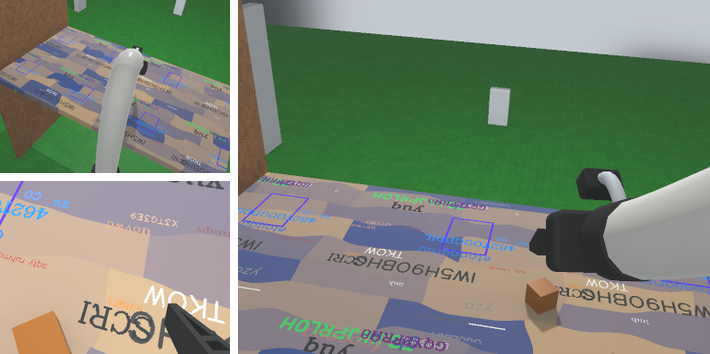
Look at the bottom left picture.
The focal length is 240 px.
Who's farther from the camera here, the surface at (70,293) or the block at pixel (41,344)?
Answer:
the surface at (70,293)
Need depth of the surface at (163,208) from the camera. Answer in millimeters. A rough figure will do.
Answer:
about 224 mm
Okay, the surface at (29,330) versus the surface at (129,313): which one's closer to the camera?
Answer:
the surface at (29,330)
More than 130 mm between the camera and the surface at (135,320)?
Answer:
yes
